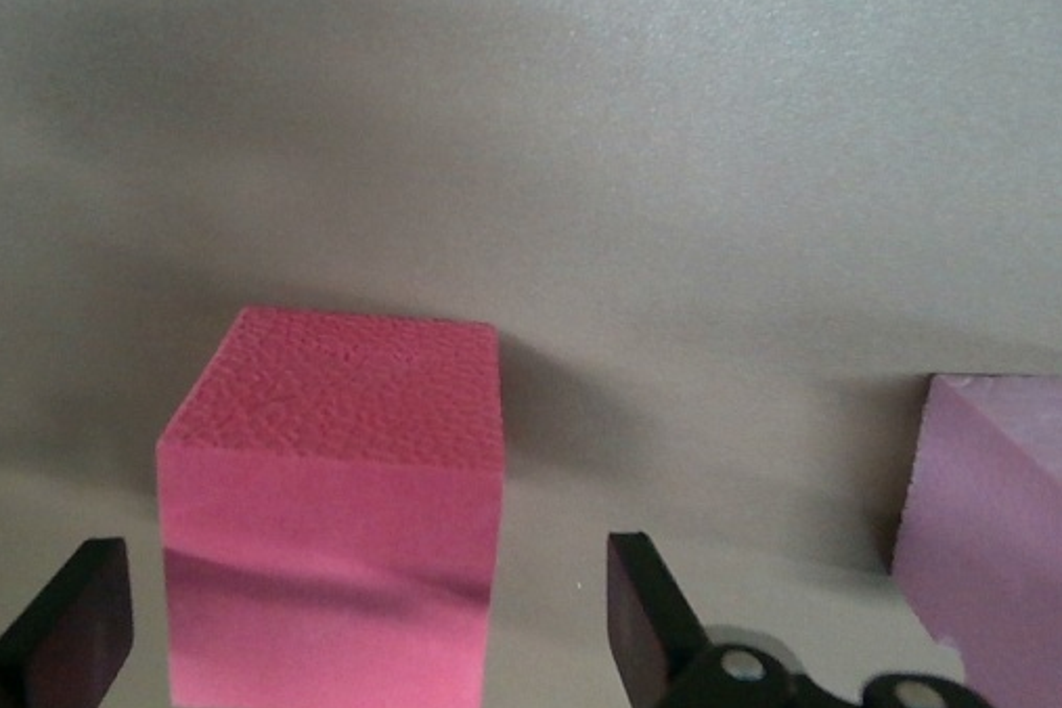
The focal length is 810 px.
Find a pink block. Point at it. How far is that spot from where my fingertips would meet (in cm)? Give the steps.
Where the fingertips would meet: pixel (370, 545), depth ~ 16.4 cm
Pink block: pixel (332, 451), depth ~ 13.2 cm
Forward = object depth - fingertip depth = 13.2 - 16.4 = -3.2 cm
Right of the fingertips ~ -0.4 cm
Down from the fingertips ~ -2.7 cm
Total distance = sqrt(forward**2 + right**2 + down**2) = sqrt((-3.2)**2 + (-0.4)**2 + (-2.7)**2) = 4.2 cm
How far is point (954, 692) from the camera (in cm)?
9.5
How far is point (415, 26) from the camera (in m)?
0.166
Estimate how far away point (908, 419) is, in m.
0.189
